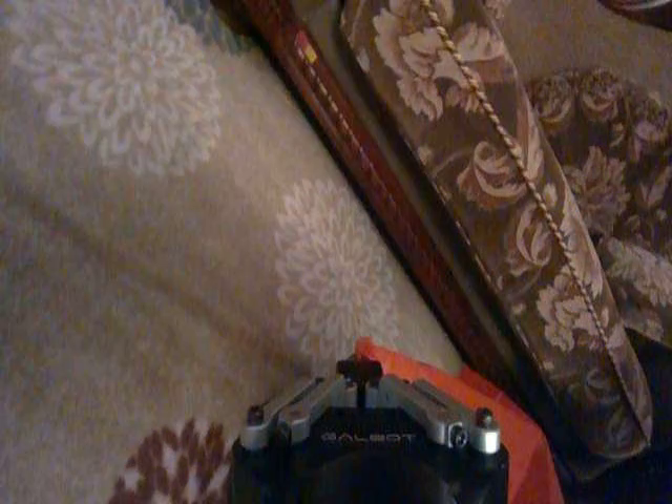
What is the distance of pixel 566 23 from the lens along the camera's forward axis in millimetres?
1281

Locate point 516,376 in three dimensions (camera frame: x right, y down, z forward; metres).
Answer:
(0.571, 0.295, 1.108)

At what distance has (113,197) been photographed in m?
0.526

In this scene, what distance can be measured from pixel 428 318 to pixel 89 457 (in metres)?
0.949

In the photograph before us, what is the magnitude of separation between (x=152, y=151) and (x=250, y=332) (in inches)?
11.61

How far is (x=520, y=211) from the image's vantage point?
747 millimetres

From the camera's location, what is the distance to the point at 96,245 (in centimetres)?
49.0

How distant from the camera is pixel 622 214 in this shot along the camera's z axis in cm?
130.5

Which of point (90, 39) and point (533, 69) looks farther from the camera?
point (533, 69)

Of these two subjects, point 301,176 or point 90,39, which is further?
point 301,176

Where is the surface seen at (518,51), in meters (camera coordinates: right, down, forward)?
(0.663, -0.573, 1.271)

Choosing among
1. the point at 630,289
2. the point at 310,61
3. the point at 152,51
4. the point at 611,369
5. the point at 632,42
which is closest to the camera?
the point at 152,51

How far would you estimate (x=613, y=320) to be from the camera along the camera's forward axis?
88.5cm

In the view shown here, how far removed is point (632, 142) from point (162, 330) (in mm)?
1542

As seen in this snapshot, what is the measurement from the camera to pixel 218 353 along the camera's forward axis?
586 mm

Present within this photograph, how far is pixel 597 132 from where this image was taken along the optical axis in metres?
1.202

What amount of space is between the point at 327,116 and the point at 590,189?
1.059m

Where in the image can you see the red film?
(504, 429)
